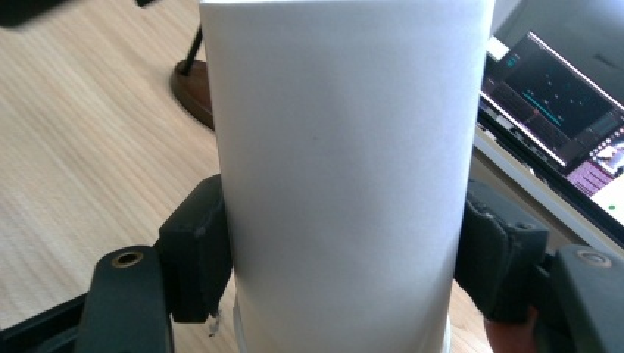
The cup at (x=339, y=147) vs the lit screen at (x=559, y=94): is the first one nearer the camera? Return a boolean.

true

Does pixel (x=514, y=56) lie farther from the camera than pixel (x=64, y=255)? Return a boolean.

true

does pixel (x=564, y=91) exceed 25 in in distance from the camera
Return a boolean.

true

How far off is pixel (x=314, y=311) from whoever took this picture?

2.7 in

